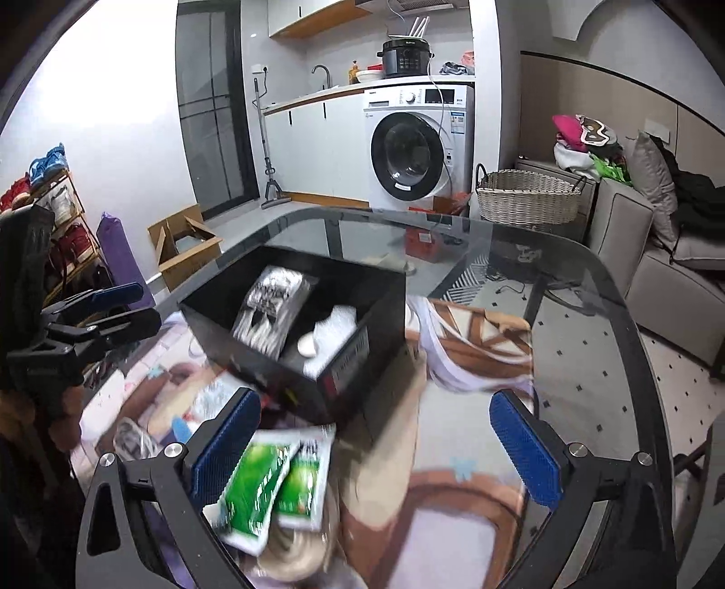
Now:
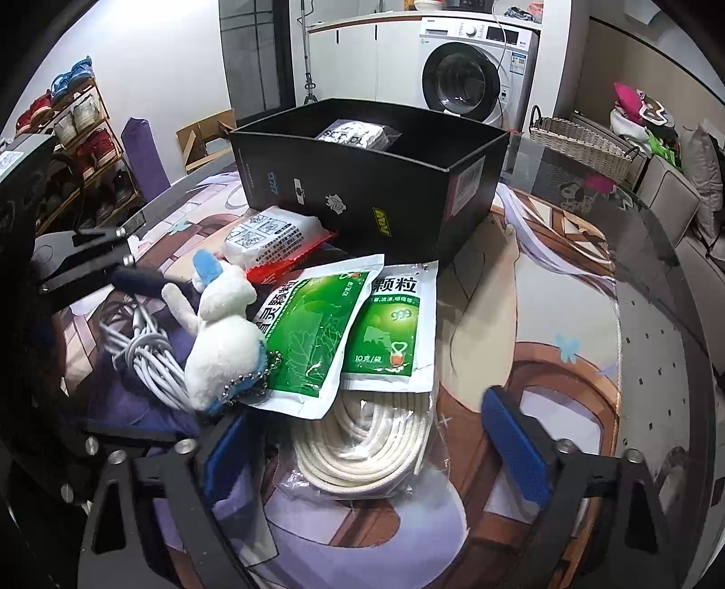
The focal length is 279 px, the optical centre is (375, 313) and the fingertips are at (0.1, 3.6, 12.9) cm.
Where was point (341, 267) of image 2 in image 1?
[269, 435]
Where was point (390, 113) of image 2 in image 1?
[307, 258]
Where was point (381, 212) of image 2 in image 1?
[291, 392]
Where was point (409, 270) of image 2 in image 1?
[314, 435]
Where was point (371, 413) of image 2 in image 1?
[293, 535]
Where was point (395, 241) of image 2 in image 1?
[307, 408]
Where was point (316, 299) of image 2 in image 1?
[256, 468]
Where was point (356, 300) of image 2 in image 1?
[278, 465]
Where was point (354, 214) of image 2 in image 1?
[275, 389]
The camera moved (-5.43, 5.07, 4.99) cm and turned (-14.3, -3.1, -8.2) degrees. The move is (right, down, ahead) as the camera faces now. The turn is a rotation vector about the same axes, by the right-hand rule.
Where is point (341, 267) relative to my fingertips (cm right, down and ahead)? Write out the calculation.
Match in image 1: (269, 435)
Lens distortion: too large to triangulate
Depth ≈ 13.4 cm
Right of the camera = (x - centre x) · depth / focal length = (341 - 375) · 13.4 / 279 = -1.6 cm
Down from the camera = (y - centre y) · depth / focal length = (267 - 313) · 13.4 / 279 = -2.2 cm
From the fingertips = (right, down, depth) - fingertips = (-1.6, -2.2, 13.4) - (0.1, 3.6, 12.9) = (-1.7, -5.8, 0.5) cm
Between the fingers? no
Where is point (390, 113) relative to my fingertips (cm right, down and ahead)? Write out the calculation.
Match in image 1: (307, 258)
Lens distortion: too large to triangulate
Depth ≈ 19.3 cm
Right of the camera ≈ 1.3 cm
Down from the camera ≈ -17.1 cm
From the fingertips = (right, down, depth) - fingertips = (1.3, -17.1, 19.3) - (0.1, 3.6, 12.9) = (1.2, -20.7, 6.4) cm
Between the fingers? no
